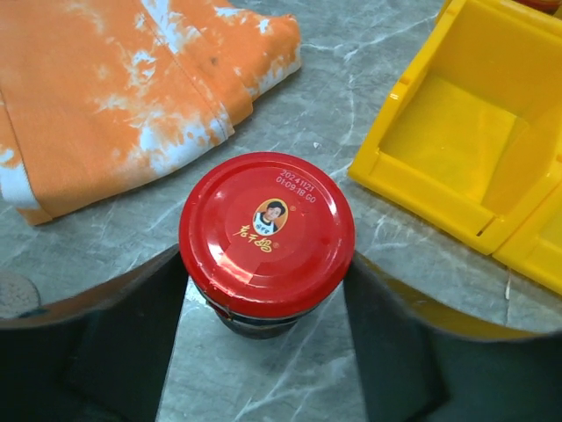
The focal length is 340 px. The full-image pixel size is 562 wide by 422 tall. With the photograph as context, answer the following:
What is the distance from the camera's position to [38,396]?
0.201 feet

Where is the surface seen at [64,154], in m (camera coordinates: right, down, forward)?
(-0.151, -0.041, 0.238)

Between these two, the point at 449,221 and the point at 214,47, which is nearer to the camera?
the point at 449,221

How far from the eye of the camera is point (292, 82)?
33.1 cm

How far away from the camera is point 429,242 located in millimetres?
275

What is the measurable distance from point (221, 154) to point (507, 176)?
23.4 cm

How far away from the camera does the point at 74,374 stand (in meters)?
0.07

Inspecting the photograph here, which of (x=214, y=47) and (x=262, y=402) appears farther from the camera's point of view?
(x=214, y=47)

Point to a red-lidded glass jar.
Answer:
(267, 230)

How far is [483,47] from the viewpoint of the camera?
29.8 centimetres

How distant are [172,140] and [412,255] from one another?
0.21 m

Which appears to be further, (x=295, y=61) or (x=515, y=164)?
(x=295, y=61)

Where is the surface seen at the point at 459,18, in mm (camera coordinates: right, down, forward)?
(153, -165, 290)

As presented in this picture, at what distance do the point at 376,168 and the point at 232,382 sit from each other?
0.18 m

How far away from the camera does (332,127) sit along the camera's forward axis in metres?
0.31

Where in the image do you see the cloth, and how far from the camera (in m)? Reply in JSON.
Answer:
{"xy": [115, 87], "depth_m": 0.279}

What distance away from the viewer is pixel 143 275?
0.342ft

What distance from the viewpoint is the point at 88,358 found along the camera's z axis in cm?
7.2

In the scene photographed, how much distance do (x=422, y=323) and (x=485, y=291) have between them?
9.18 inches
